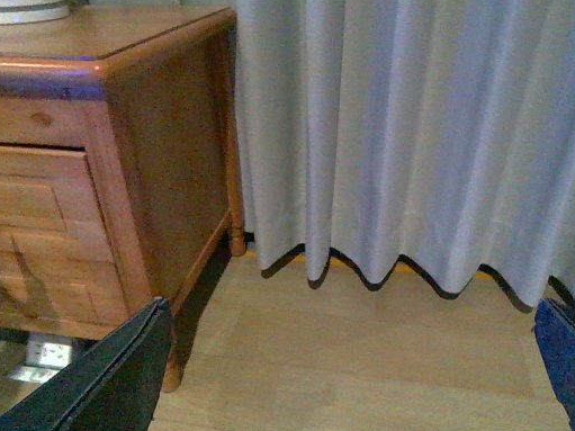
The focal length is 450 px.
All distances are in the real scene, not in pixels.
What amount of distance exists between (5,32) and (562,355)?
692mm

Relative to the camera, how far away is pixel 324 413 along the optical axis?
68.3 cm

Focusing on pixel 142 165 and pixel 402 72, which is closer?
pixel 142 165

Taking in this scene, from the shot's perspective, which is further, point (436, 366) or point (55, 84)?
point (436, 366)

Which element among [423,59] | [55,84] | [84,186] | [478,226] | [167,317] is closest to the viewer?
[167,317]

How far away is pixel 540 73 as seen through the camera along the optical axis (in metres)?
0.653

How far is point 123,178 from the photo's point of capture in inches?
19.28

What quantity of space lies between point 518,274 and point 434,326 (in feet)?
0.603

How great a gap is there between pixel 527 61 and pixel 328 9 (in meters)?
0.296

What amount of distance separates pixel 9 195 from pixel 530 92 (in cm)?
72.9

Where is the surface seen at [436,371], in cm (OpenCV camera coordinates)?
(24.9, 26.3, 73.7)

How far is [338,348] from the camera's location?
793mm

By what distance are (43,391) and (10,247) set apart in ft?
1.931

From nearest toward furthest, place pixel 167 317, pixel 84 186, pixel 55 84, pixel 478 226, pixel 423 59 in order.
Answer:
pixel 167 317 → pixel 55 84 → pixel 84 186 → pixel 423 59 → pixel 478 226

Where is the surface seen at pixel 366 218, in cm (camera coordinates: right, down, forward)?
(15.0, 0.6, 84.5)

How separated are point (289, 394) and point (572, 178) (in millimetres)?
559

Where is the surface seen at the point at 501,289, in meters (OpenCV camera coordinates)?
(0.443, 0.154, 0.901)

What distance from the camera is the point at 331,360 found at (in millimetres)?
769

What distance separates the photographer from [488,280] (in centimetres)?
92.7

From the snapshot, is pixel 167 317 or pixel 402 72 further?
pixel 402 72

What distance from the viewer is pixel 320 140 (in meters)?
0.755

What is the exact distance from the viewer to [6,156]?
0.503m

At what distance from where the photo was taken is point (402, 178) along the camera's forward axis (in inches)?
29.77
